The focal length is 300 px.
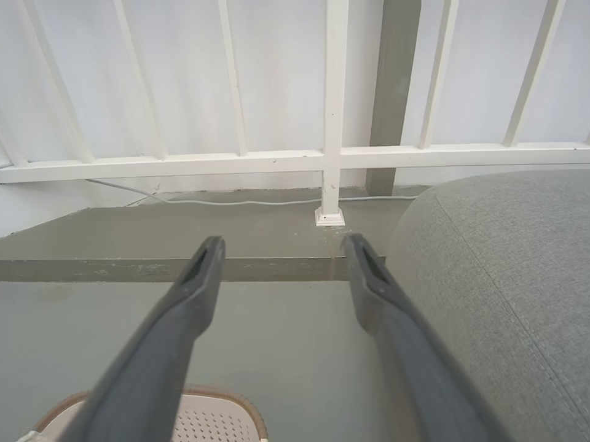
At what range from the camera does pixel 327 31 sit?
1.829 ft

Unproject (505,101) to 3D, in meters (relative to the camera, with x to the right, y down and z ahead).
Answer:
(0.576, -0.328, 0.853)

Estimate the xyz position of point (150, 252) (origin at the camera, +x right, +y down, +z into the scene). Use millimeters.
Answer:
(-348, 75, 704)

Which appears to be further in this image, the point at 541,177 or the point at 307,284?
the point at 307,284

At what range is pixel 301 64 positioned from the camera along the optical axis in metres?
0.810

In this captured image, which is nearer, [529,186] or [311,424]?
[529,186]

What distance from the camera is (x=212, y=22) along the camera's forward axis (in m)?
0.747

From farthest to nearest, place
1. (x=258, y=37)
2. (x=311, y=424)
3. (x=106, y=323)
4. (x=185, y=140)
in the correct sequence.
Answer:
(x=185, y=140)
(x=258, y=37)
(x=106, y=323)
(x=311, y=424)

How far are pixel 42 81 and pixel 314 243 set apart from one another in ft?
2.609

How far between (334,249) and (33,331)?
684 millimetres

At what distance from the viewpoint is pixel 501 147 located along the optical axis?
0.692 metres

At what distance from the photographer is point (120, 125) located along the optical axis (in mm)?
890

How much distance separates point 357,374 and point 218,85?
0.785 metres

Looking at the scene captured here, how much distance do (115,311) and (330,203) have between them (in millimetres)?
560

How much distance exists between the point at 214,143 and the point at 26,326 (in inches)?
26.26

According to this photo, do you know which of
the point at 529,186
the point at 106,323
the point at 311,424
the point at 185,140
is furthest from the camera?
the point at 185,140

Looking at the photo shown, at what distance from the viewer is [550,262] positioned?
262 millimetres

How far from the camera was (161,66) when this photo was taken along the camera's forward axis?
0.802 metres

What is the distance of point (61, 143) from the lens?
2.560ft

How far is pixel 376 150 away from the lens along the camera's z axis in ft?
2.277

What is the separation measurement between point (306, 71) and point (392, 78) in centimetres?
22.4

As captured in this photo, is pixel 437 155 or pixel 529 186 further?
pixel 437 155

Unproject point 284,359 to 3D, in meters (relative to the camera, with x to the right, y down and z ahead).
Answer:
(-0.019, 0.252, 0.548)
